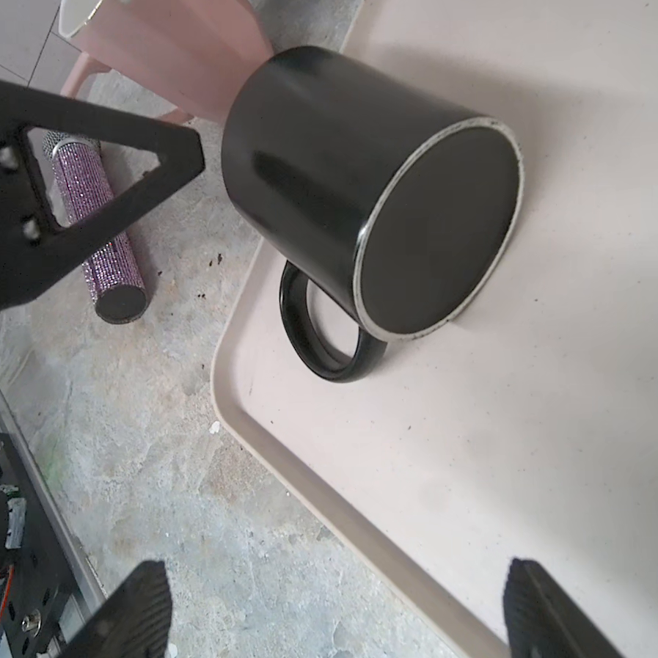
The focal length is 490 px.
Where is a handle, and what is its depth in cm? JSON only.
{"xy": [331, 366], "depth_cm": 23.6}
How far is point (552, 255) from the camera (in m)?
0.186
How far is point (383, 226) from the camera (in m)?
0.149
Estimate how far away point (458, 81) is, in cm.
23.4
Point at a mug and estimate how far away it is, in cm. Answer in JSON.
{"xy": [375, 179], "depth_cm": 14.7}
